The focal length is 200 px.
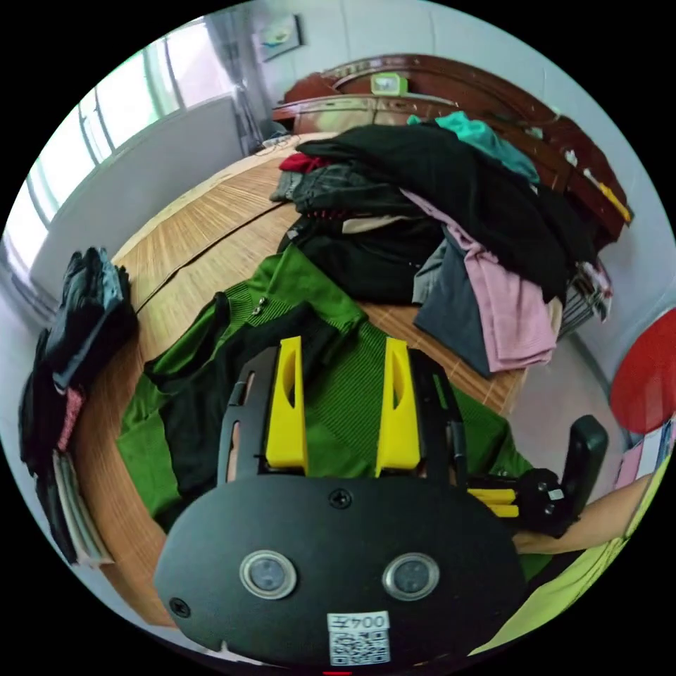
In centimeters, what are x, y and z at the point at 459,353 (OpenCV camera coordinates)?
(14.9, 1.1, 22.4)

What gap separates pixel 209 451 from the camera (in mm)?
190

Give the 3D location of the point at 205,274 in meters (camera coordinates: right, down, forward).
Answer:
(-0.279, -0.143, 0.335)

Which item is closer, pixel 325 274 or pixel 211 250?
pixel 325 274

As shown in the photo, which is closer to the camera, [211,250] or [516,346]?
[516,346]

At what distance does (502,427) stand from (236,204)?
0.813 metres

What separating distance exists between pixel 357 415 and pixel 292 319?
14.1 cm

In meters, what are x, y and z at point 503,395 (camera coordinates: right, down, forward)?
(0.207, 0.064, 0.198)

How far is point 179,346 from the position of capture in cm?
24.4

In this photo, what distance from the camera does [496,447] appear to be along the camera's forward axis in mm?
171

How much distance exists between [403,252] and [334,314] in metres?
0.169

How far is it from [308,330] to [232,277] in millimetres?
215

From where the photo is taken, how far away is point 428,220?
0.298 meters

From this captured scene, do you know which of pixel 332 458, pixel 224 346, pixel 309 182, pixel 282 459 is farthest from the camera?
pixel 309 182

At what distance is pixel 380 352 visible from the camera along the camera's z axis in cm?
23.0

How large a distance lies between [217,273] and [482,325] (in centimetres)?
46.4

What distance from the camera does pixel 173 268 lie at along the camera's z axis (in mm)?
362

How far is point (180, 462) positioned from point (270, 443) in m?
0.250

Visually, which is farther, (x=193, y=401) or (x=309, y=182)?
(x=309, y=182)

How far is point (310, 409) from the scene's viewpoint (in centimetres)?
21.2

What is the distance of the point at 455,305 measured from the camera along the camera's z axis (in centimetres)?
24.9

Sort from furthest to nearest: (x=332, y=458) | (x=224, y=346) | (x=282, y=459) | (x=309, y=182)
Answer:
(x=309, y=182) > (x=224, y=346) > (x=332, y=458) > (x=282, y=459)

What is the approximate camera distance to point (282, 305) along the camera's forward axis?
265mm
